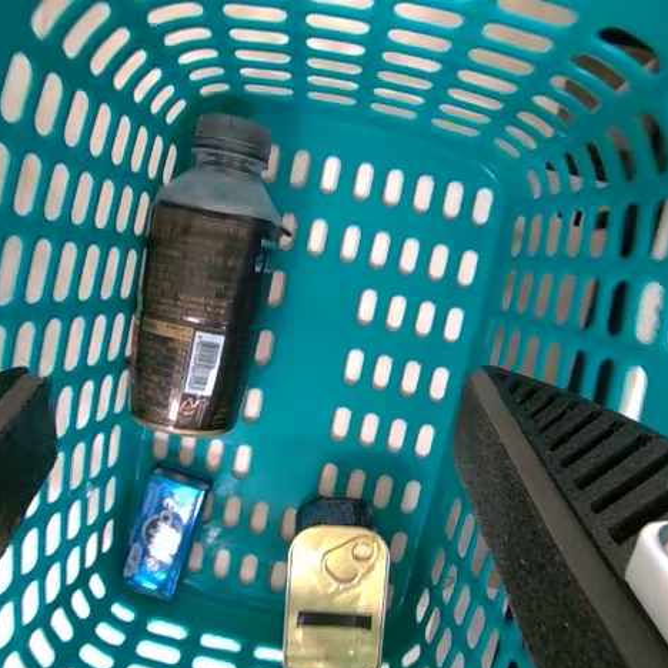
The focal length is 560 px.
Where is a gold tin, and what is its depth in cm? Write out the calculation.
Location: (337, 591)
Endpoints: (287, 603), (385, 609)
Apparent span = sqrt((385 - 287)**2 + (609 - 603)**2) = 98 px
Actual span ~ 5.5 cm
Depth = focal length * actual span / apparent span = 560 * 5.5 / 98 = 31.4 cm
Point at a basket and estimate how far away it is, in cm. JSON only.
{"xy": [408, 286], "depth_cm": 33.7}
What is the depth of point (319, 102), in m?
0.303
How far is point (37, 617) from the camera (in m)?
0.276
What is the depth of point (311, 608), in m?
0.314
